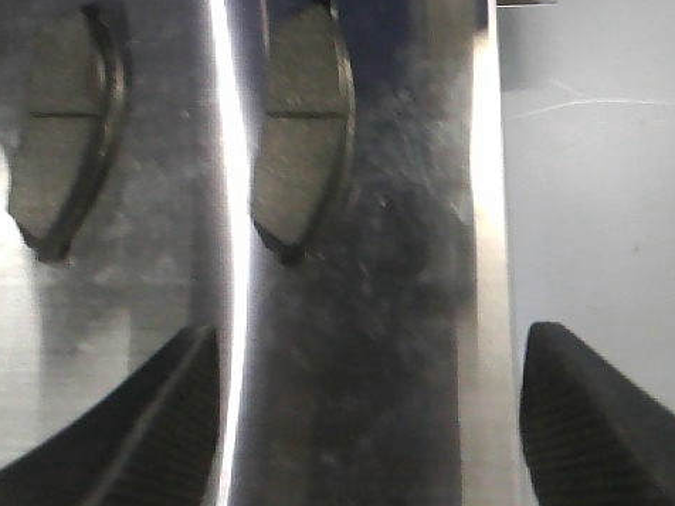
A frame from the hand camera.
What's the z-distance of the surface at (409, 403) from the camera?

Depth: 261 millimeters.

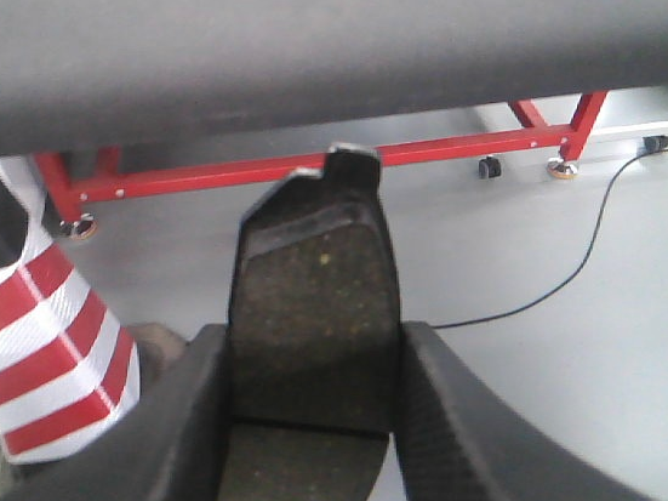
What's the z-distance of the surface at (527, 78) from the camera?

Depth: 612 millimeters.

